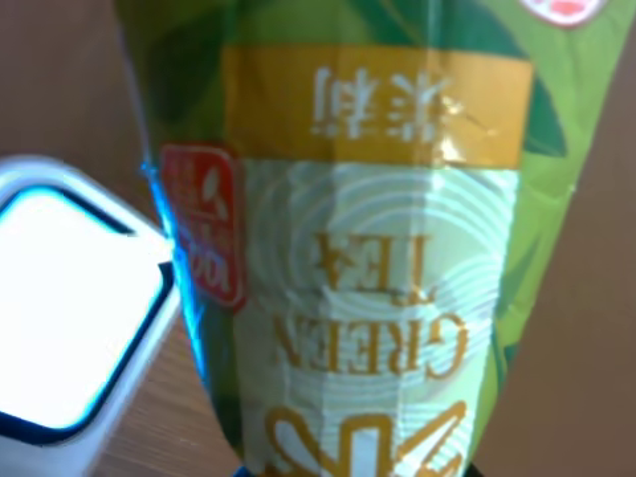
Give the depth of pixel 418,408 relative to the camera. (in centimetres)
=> around 6.1 centimetres
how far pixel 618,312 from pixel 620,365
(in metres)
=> around 0.084 metres
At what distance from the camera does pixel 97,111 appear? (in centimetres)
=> around 24.8 centimetres
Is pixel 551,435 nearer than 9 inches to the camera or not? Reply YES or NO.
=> NO
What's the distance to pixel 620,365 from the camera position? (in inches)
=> around 14.4 inches
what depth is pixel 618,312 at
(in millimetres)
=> around 319 millimetres
